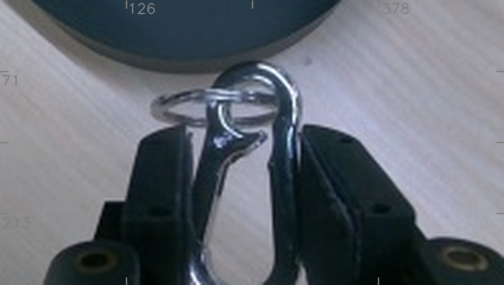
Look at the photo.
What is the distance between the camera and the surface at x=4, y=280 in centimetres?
It's roughly 20.0cm from the lens.
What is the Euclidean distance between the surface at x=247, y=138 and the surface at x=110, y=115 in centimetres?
Somewhere around 11.4cm.
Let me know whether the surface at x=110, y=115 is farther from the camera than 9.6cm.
yes
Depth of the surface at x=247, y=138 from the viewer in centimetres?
It's 10.8cm away.
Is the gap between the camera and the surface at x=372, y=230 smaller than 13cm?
yes
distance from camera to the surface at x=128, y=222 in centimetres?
Looks like 7.5cm.
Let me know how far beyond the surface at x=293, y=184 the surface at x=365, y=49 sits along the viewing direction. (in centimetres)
Close to 11.5cm.
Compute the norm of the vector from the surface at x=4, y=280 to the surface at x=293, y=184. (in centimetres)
About 14.6cm apart.
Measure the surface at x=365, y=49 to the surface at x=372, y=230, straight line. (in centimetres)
It comes to 15.4cm.
